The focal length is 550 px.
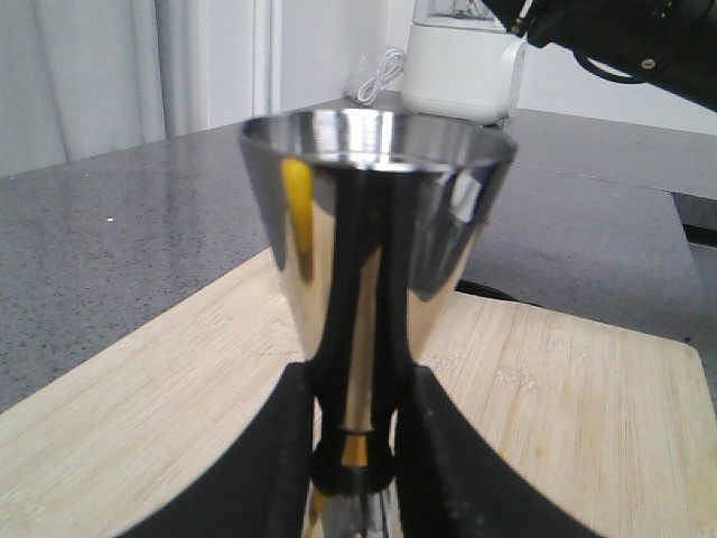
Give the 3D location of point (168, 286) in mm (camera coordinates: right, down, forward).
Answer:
(-129, 27, 376)

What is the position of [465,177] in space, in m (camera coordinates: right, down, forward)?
(0.014, -0.009, 0.074)

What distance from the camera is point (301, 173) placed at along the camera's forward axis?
7.3cm

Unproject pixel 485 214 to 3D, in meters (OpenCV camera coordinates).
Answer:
(0.019, -0.005, 0.085)

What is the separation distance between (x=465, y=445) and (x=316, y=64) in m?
1.062

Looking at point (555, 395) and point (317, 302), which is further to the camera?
point (555, 395)

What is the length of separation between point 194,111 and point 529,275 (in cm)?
56.5

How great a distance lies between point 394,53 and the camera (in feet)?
3.681

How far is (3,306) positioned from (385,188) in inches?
13.63

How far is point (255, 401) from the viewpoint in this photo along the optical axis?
24.8cm

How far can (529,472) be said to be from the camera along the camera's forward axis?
222mm

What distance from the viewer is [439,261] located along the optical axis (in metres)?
0.082

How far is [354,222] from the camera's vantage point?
75 mm

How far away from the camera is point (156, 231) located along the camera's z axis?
18.09 inches

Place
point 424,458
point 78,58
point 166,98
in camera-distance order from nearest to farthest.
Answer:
point 424,458, point 78,58, point 166,98

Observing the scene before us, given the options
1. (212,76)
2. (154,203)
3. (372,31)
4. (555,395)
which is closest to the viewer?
(555,395)

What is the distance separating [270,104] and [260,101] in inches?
1.03

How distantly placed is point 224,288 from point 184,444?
5.14 inches

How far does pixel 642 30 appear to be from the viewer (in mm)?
246

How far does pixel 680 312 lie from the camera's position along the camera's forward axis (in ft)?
1.316

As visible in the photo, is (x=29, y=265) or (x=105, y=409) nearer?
(x=105, y=409)

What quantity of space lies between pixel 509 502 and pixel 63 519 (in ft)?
0.574

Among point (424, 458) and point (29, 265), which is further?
point (29, 265)
